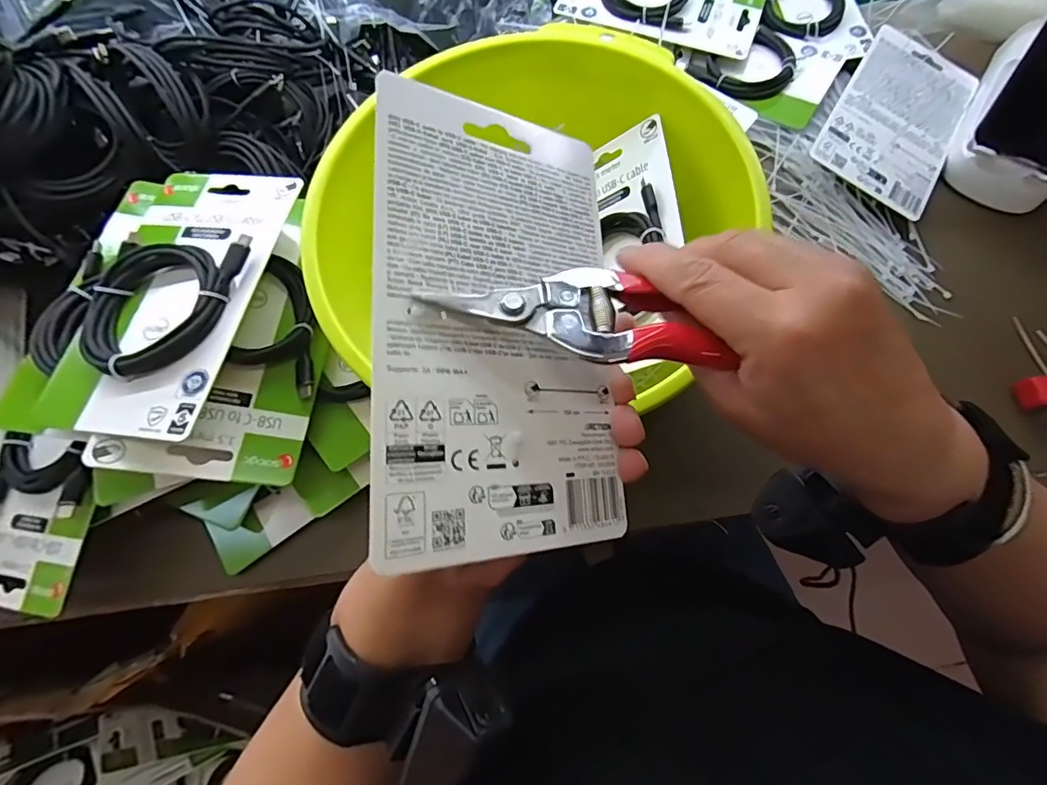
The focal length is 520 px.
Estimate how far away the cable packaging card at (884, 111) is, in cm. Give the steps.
Endpoints: (940, 54), (860, 189)
Real size ≈ 13.2 cm
Size in pixels = √((940 − 860)² + (189 − 54)²) = 157 px
Distance = focal length × real size / size in pixels = 520 × 13.2 / 157 = 43.7 cm
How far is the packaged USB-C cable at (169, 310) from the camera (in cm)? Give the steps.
Endpoints: (30, 430), (300, 181)
Real size ≈ 22.1 cm
Size in pixels = √((300 − 30)² + (430 − 181)²) = 367 px
Distance = focal length × real size / size in pixels = 520 × 22.1 / 367 = 31.3 cm
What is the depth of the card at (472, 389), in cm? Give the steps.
Endpoints: (428, 84), (419, 573)
Real size ≈ 19.0 cm
Size in pixels = √((428 − 419)² + (573 − 84)²) = 489 px
Distance = focal length × real size / size in pixels = 520 × 19.0 / 489 = 20.2 cm
